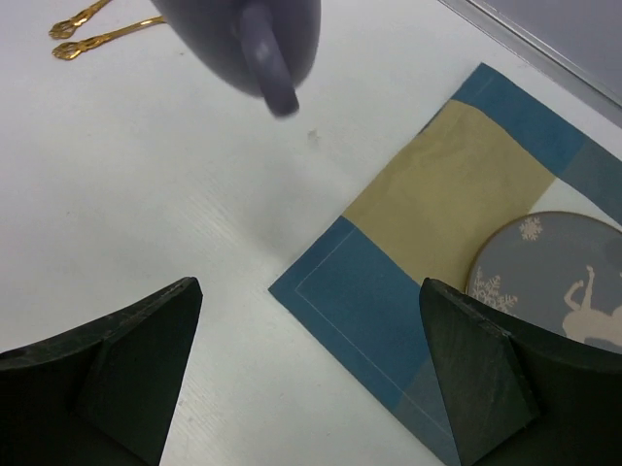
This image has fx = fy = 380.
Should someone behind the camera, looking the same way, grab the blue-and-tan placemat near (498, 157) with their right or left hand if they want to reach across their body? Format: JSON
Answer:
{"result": "left"}
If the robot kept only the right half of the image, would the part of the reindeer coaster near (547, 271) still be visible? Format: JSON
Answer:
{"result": "yes"}
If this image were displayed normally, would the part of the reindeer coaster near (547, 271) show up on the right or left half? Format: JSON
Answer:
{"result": "right"}
